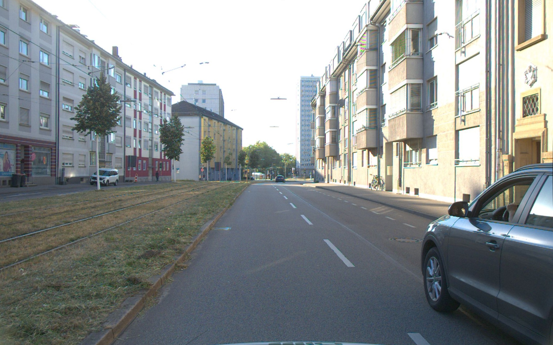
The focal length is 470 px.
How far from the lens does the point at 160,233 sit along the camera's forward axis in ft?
34.3

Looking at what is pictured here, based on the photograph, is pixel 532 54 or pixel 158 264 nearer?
pixel 158 264

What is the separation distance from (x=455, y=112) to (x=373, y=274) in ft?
49.8

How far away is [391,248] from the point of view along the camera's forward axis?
907 cm

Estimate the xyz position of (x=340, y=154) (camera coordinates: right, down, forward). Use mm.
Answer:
(6508, -1577, 50967)

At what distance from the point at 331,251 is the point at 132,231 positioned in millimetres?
4977

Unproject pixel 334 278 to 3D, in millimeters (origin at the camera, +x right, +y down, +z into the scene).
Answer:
(756, 1481, 6612)

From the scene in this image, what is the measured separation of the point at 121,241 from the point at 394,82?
20427 mm

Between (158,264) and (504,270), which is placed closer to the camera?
(504,270)

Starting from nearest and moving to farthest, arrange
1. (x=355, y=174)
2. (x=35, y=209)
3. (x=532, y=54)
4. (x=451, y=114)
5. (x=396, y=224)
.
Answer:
(x=396, y=224)
(x=532, y=54)
(x=35, y=209)
(x=451, y=114)
(x=355, y=174)

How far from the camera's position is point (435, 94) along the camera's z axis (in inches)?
905

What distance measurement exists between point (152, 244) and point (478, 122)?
558 inches

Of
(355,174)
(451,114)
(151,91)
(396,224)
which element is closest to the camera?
(396,224)

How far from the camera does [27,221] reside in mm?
13202

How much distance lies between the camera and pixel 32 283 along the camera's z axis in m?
5.94

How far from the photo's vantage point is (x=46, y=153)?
150ft

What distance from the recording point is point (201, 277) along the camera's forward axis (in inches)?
263

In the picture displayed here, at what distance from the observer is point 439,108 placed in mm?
22025

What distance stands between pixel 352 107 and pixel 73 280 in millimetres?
39107

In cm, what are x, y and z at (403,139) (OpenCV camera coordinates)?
(720, -169, 2736)

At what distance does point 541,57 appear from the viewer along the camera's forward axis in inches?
563

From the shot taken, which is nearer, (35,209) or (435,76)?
(35,209)

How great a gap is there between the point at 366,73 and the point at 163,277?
3002 cm
